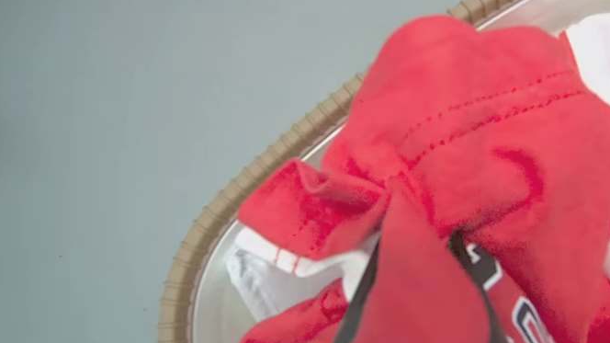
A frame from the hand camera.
Which sits in front relative to the camera, point (514, 232) or point (81, 273)?
Answer: point (514, 232)
Could you check if point (326, 17) is closer to the camera than 20 inches? Yes or no?
Answer: yes
distance from camera to point (288, 112)? In inches, please. Just the number.
Answer: 14.3
Estimate how far from the lens point (98, 138) is. In inches, please. Just the number.
Answer: 16.2
